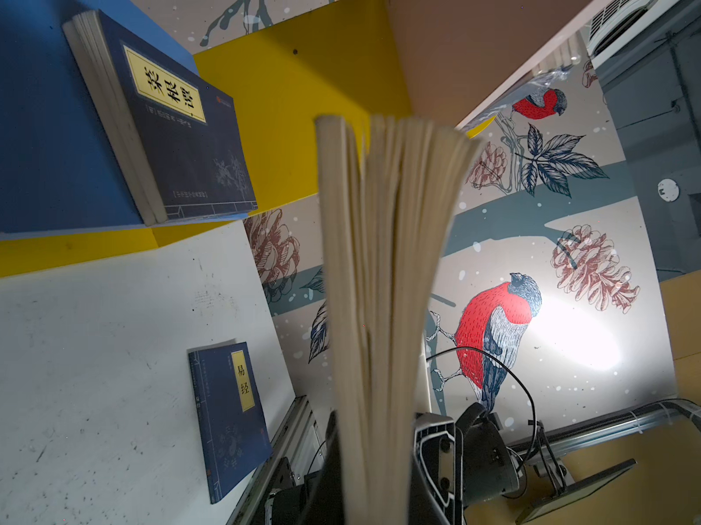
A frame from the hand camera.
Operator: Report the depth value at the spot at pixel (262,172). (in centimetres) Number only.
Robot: 39.8
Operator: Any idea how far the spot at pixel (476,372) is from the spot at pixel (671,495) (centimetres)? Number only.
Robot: 65.6
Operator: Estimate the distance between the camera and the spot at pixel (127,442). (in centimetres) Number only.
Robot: 32.2
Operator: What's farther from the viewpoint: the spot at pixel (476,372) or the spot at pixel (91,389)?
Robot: spot at pixel (476,372)
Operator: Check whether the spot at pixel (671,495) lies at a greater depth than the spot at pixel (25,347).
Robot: yes
